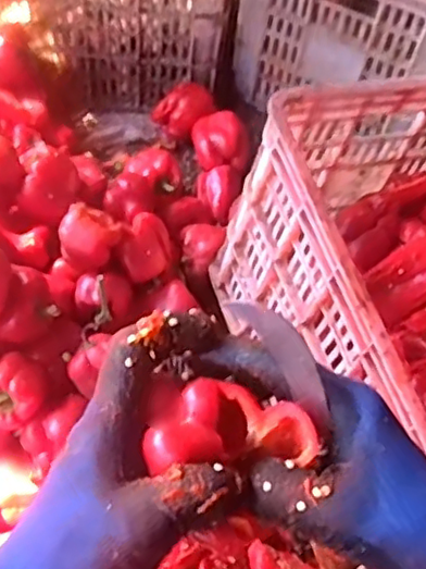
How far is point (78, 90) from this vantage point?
3.877 feet

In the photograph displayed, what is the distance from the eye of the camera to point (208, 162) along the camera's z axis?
1090 millimetres

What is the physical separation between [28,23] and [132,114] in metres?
0.21

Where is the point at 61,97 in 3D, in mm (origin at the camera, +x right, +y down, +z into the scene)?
(-260, -309, 1175)

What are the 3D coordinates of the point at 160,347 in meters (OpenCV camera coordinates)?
(-0.026, 0.032, 0.325)

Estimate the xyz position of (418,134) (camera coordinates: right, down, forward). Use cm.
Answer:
(24.5, -17.4, 86.7)

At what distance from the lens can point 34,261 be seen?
0.86 m

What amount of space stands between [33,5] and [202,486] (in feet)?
3.25

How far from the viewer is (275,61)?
1158mm

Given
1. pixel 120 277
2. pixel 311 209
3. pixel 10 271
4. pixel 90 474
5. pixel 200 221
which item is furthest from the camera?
pixel 200 221

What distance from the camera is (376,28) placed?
103.5 cm

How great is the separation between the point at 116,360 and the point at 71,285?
1.853 ft

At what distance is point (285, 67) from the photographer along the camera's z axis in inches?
45.52

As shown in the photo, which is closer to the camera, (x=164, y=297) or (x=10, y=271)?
(x=10, y=271)

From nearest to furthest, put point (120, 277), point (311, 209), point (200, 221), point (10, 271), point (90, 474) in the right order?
1. point (90, 474)
2. point (311, 209)
3. point (10, 271)
4. point (120, 277)
5. point (200, 221)

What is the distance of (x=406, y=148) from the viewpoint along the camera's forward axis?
88.3 cm

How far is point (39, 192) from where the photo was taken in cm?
87.5

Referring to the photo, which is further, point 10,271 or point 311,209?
point 10,271

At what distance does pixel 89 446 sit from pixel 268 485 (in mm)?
85

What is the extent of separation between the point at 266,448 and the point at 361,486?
0.167 ft

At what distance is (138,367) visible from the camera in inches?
12.43

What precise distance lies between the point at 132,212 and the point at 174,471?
68.3 cm

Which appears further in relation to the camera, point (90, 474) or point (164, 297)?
point (164, 297)
